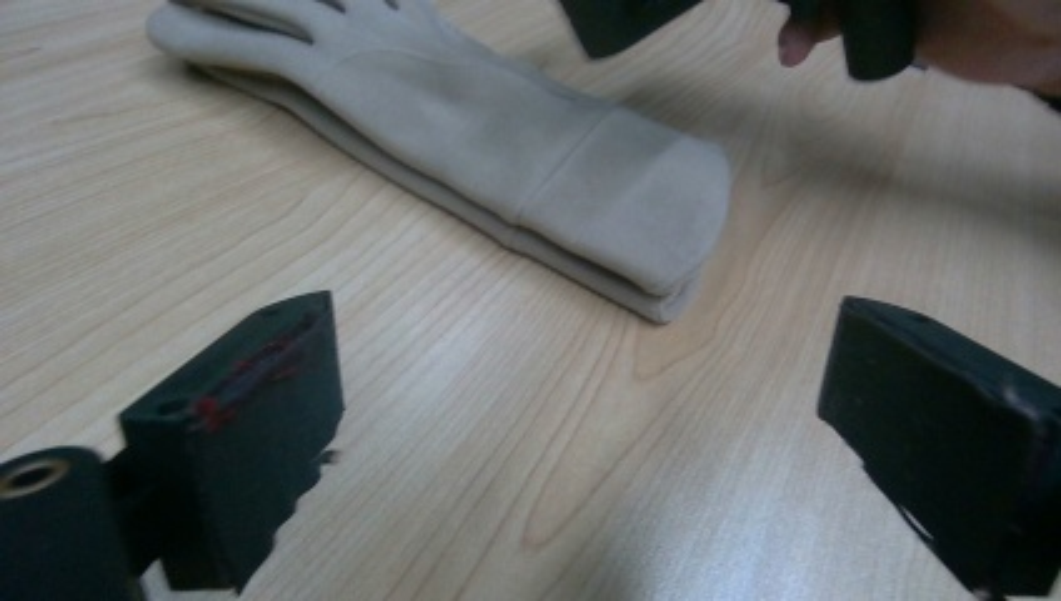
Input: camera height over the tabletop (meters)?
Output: ~0.130 m
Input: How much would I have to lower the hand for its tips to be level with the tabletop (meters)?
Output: ~0.042 m
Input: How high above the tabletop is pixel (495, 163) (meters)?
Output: ~0.018 m
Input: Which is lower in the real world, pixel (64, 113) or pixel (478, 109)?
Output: pixel (64, 113)
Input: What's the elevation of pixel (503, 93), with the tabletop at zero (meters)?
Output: ~0.028 m
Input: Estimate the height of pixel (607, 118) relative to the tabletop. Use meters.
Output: ~0.026 m
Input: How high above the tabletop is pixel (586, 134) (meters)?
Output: ~0.025 m
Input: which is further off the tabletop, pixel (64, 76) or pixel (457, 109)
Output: pixel (457, 109)
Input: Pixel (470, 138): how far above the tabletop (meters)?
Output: ~0.020 m
